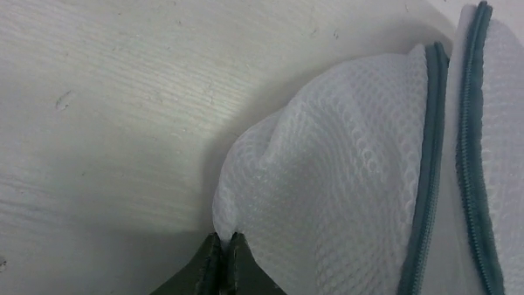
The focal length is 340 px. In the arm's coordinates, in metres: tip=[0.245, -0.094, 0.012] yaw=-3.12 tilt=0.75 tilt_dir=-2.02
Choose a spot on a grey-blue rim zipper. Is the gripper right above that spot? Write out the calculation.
Grey-blue rim zipper: pixel (468, 147)
Where the gripper would land: (228, 235)
Offset right in the image ≈ 0.060 m
Offset up in the image ≈ 0.043 m
Image right, in the arm's axes = (cos(yaw), sin(yaw)) = (cos(-3.12), sin(-3.12)) = (-1.000, -0.022)
Image up, in the arm's axes = (-sin(yaw), cos(yaw)) = (0.022, -1.000)
Move = offset right × image right + offset up × image up = 0.060 × (-1.000, -0.022) + 0.043 × (0.022, -1.000) = (-0.059, -0.044) m
New position = tip + move = (0.245, -0.094) + (-0.059, -0.044) = (0.186, -0.138) m
Distance to move = √((-0.059)² + (-0.044)²) = 0.074 m
Lined up (within 0.02 m)? 0.074 ≥ 0.02, so no
